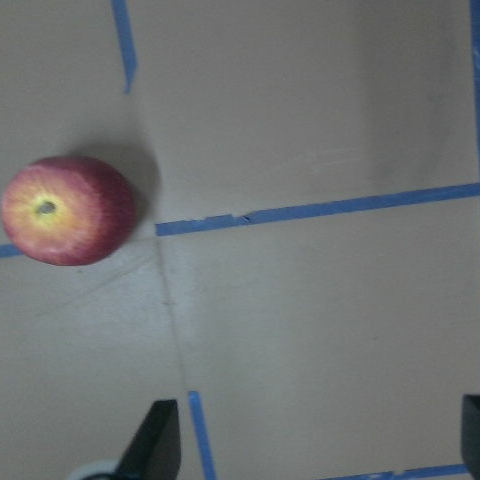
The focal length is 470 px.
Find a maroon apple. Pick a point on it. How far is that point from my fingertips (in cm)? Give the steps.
Where the fingertips would meet: at (317, 407), depth ≈ 16.0 cm
Maroon apple: at (68, 209), depth ≈ 28.8 cm
Forward = object depth - fingertip depth = 28.8 - 16.0 = 12.8 cm
Right of the fingertips ≈ -14.5 cm
Down from the fingertips ≈ -7.7 cm
Straight-line distance = √(forward² + right² + down²) = √(12.8² + (-14.5)² + (-7.7)²) = 20.8 cm
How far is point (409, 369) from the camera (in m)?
0.378
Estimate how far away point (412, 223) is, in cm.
35.0
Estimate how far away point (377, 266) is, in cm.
35.8
